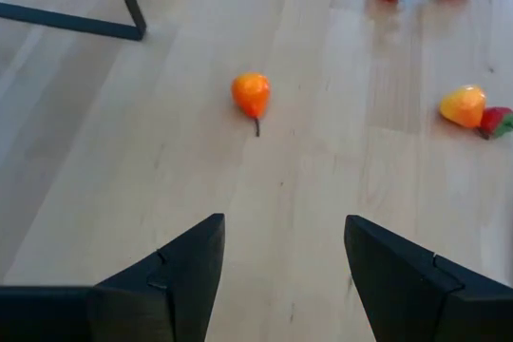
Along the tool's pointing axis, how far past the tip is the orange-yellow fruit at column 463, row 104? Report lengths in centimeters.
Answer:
15.0
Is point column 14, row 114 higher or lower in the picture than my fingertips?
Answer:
higher
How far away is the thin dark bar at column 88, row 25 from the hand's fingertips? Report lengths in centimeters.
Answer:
30.7
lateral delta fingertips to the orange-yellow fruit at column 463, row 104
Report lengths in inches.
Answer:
right by 6.1
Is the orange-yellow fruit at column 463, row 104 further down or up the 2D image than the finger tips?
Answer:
up
